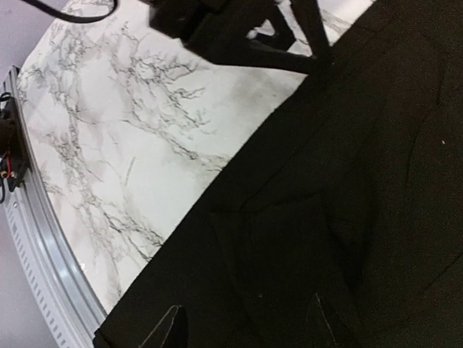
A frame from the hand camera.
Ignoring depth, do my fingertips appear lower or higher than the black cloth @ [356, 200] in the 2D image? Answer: The fingertips are lower in the 2D image.
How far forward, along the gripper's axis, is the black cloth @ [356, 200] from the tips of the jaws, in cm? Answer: About 7.9 cm.
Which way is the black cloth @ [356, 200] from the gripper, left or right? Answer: Right for the black cloth @ [356, 200].
